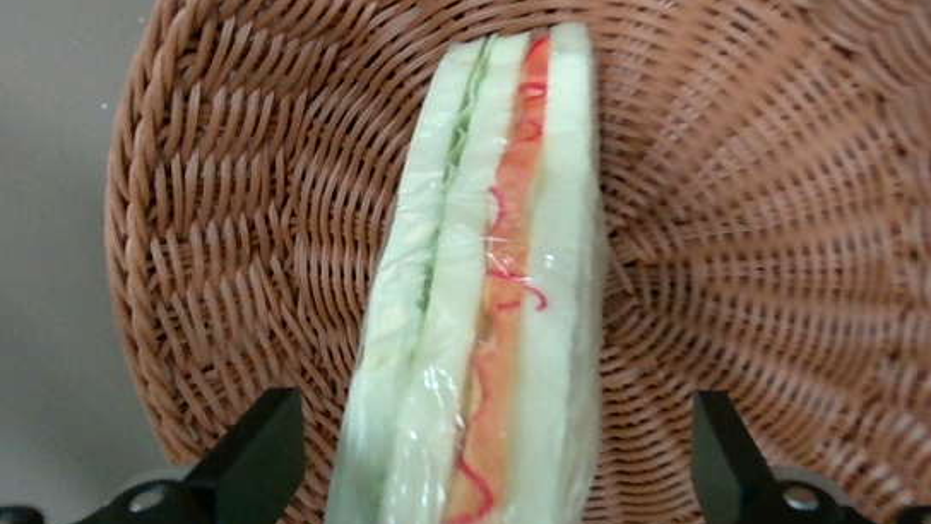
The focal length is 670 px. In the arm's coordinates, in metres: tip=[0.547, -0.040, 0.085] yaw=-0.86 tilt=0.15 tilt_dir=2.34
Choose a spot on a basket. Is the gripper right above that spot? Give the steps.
Basket: pixel (820, 110)
Where the gripper would land: (503, 399)
Offset right in the image ≈ 0.089 m
Offset up in the image ≈ 0.066 m
Image right, in the arm's axes = (cos(yaw), sin(yaw)) = (cos(-0.86), sin(-0.86)) = (0.652, -0.758)
Image up, in the arm's axes = (-sin(yaw), cos(yaw)) = (0.758, 0.652)
Move = offset right * image right + offset up * image up = 0.089 * (0.652, -0.758) + 0.066 * (0.758, 0.652) = (0.108, -0.024) m
Target = tip + move = (0.547, -0.040) + (0.108, -0.024) = (0.655, -0.064) m
Distance to move = sqrt(0.108^2 + (-0.024)^2) = 0.111 m
Lined up (within 0.02 m)? 0.111 >= 0.02, so no
